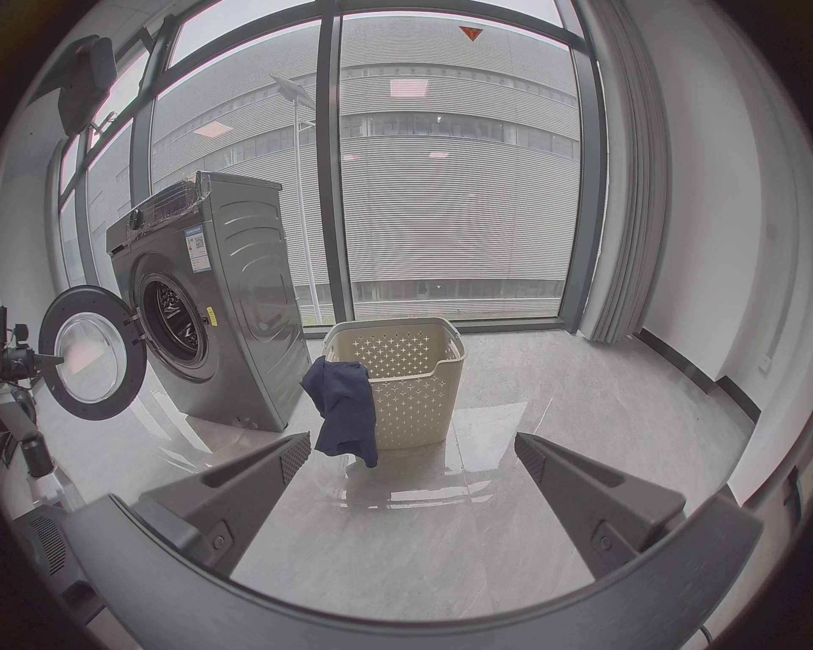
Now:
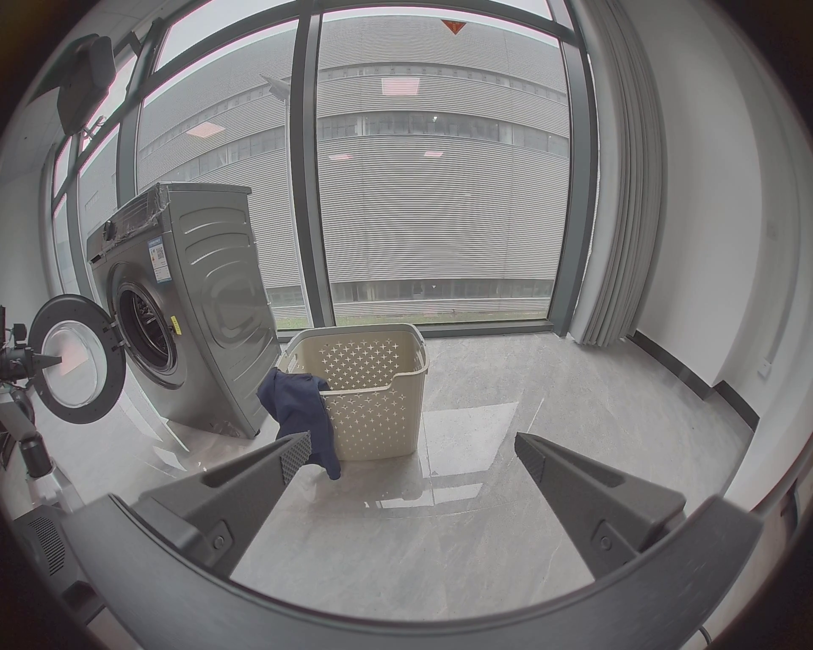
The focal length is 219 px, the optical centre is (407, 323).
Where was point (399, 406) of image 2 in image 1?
[438, 393]
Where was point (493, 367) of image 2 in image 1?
[510, 361]
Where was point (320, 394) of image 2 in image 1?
[368, 381]
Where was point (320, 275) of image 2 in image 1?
[343, 273]
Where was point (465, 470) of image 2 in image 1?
[493, 455]
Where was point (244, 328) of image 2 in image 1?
[274, 323]
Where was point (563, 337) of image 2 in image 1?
[573, 334]
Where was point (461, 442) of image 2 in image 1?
[487, 430]
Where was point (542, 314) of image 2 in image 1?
[551, 312]
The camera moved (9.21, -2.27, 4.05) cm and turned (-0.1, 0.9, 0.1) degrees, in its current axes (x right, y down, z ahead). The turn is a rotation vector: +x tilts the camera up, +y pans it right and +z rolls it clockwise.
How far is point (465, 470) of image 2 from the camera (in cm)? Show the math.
In image 1: (493, 455)
Lens distortion: too large to triangulate
Depth by eye ≈ 57.6 cm
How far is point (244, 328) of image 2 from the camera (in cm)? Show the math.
In image 1: (274, 323)
Lens distortion: too large to triangulate
Depth by eye ≈ 64.9 cm
